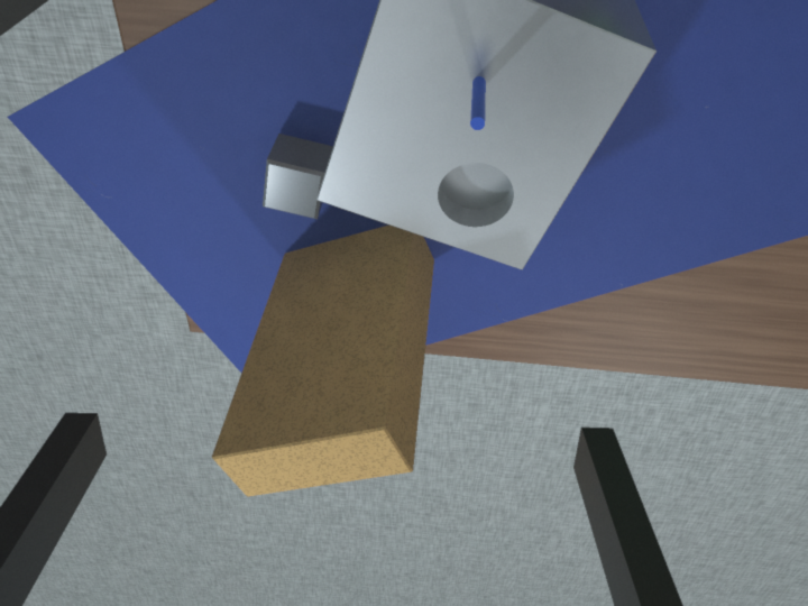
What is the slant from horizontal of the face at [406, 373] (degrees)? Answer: 90°
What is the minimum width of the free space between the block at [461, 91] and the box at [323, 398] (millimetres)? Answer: 40 mm
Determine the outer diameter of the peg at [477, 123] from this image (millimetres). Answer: 4 mm
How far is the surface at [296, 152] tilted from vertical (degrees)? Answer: 0°
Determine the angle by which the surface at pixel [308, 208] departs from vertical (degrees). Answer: 90°
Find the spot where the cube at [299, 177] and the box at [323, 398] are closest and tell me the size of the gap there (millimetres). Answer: 28 mm
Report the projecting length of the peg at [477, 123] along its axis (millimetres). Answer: 29 mm
